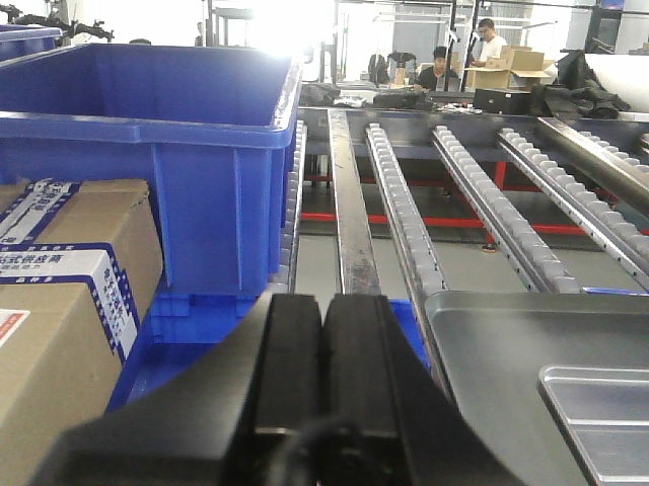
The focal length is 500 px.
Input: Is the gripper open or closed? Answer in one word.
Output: Closed
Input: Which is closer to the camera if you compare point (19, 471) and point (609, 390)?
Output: Pretty sure it's point (19, 471).
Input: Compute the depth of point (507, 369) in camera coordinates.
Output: About 408 mm.
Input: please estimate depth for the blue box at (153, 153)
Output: 397 mm, roughly.
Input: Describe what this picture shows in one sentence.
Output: A dark gripper is in front of a metal frame with rows of rollers, with a big blue bin and cardboard boxes on the left and people working in the background.
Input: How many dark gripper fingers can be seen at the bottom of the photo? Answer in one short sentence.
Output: There are two gripper fingers.
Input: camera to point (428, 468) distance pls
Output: Close to 63 mm.
